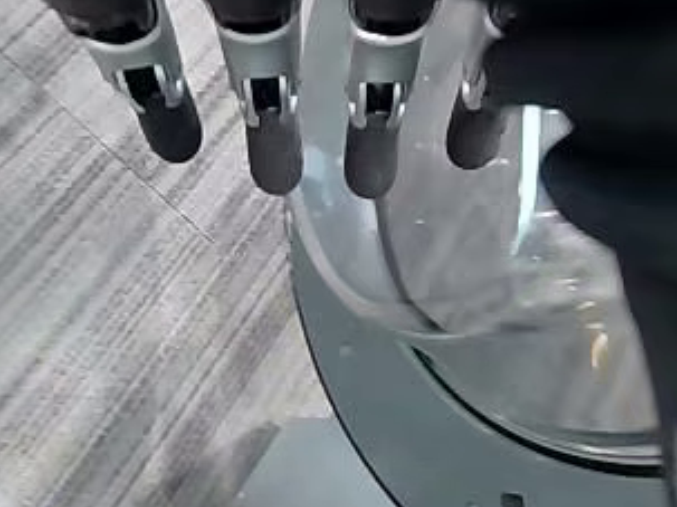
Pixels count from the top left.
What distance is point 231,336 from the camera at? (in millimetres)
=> 587
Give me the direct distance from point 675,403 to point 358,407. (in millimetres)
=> 313
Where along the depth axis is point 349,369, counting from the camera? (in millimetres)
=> 377
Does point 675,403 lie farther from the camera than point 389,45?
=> Nope
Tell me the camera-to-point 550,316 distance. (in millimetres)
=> 292
